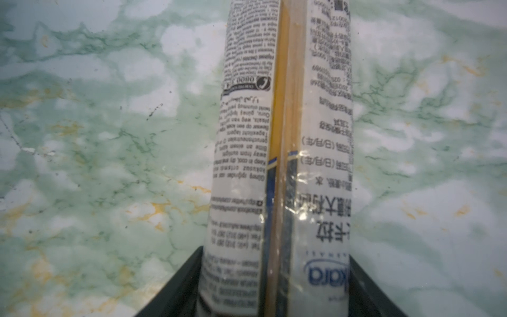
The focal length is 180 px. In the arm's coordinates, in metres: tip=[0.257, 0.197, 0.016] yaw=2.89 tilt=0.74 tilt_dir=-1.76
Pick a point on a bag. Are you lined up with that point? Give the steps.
Bag: pixel (279, 137)
Going straight down, the gripper lands at: (265, 255)
Offset right in the image ≈ 0.008 m
Offset up in the image ≈ 0.050 m
Image right, in the arm's axes = (cos(yaw), sin(yaw)) = (cos(2.89), sin(2.89)) = (-0.969, 0.249)
Image up, in the arm's axes = (-sin(yaw), cos(yaw)) = (-0.249, -0.969)
Move = offset right * image right + offset up * image up = 0.008 * (-0.969, 0.249) + 0.050 * (-0.249, -0.969) = (-0.020, -0.046) m
Goal = tip + move = (0.257, 0.197) + (-0.020, -0.046) = (0.237, 0.151) m
Length of the move = sqrt((-0.020)^2 + (-0.046)^2) = 0.050 m
Lined up (within 0.02 m)? 0.050 >= 0.02, so no
